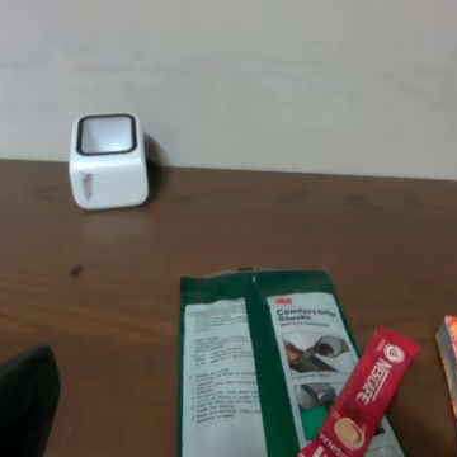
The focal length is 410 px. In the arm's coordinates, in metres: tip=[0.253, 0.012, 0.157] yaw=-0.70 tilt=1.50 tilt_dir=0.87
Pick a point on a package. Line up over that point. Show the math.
Package: pixel (262, 368)
Spot straight below the gripper: below the picture
Error right in the picture ~ 0.002 m
Error up in the picture ~ 0.137 m
Picture right, in the arm's axes = (cos(yaw), sin(yaw)) = (cos(-0.70), sin(-0.70)) = (0.765, -0.644)
Picture up, in the arm's axes = (-sin(yaw), cos(yaw)) = (0.644, 0.765)
Move = error right * picture right + error up * picture up = 0.002 * (0.765, -0.644) + 0.137 * (0.644, 0.765) = (0.090, 0.104) m
Target = tip + move = (0.253, 0.012) + (0.090, 0.104) = (0.343, 0.116) m
Distance to move = sqrt(0.090**2 + 0.104**2) = 0.138 m
Lined up already (within 0.02 m)? 0.138 >= 0.02, so no
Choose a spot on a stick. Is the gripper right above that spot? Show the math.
Stick: pixel (364, 396)
Spot straight below the gripper: below the picture
Error right in the picture ~ 0.068 m
Error up in the picture ~ 0.112 m
Picture right, in the arm's axes = (cos(yaw), sin(yaw)) = (cos(-0.70), sin(-0.70)) = (0.765, -0.644)
Picture up, in the arm's axes = (-sin(yaw), cos(yaw)) = (0.644, 0.765)
Move = error right * picture right + error up * picture up = 0.068 * (0.765, -0.644) + 0.112 * (0.644, 0.765) = (0.124, 0.042) m
Target = tip + move = (0.253, 0.012) + (0.124, 0.042) = (0.377, 0.054) m
Distance to move = sqrt(0.124**2 + 0.042**2) = 0.131 m
Lined up (within 0.02 m)? 0.131 >= 0.02, so no
